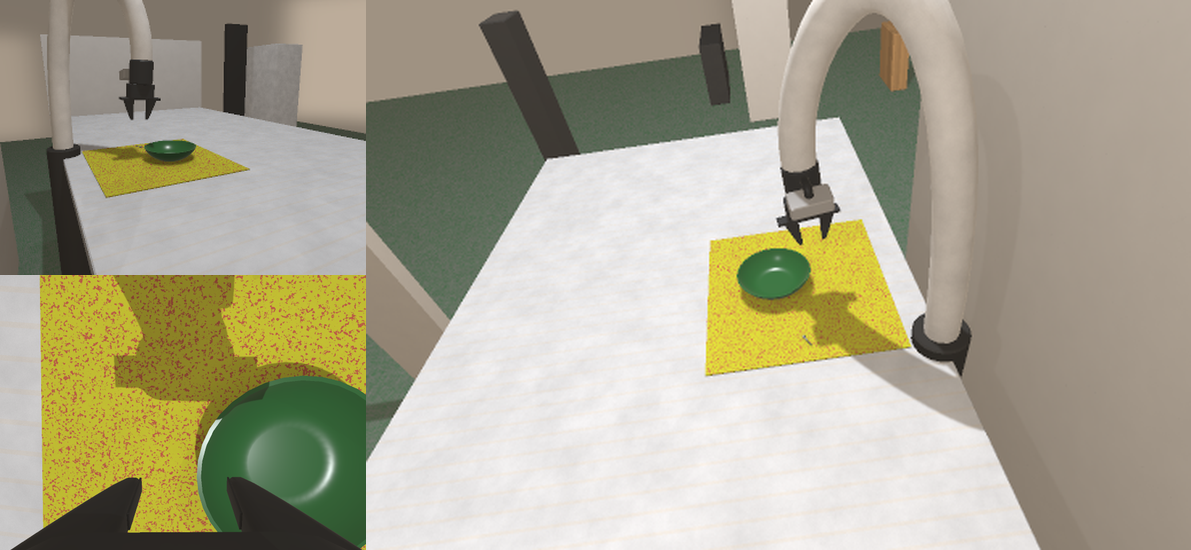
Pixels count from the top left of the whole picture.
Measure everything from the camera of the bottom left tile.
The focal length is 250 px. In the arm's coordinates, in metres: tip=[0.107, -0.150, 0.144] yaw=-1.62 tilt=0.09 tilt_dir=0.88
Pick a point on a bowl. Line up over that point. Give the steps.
Bowl: at (292, 452)
Going straight down, the gripper lands at: (193, 426)
Gap right in the picture ≈ 0.078 m
Gap up in the picture ≈ -0.020 m
Picture right, in the arm's axes = (cos(yaw), sin(yaw)) = (cos(-1.62), sin(-1.62)) = (-0.049, -0.999)
Picture up, in the arm's axes = (-sin(yaw), cos(yaw)) = (0.999, -0.049)
Move = gap right × picture right + gap up × picture up = 0.078 × (-0.049, -0.999) + (-0.020) × (0.999, -0.049) = (-0.024, -0.077) m
Target = tip + move = (0.107, -0.150) + (-0.024, -0.077) = (0.083, -0.227) m
Length of the move = √((-0.024)² + (-0.077)²) = 0.081 m
Lined up to begin with (within 0.02 m)? 0.081 ≥ 0.02, so no
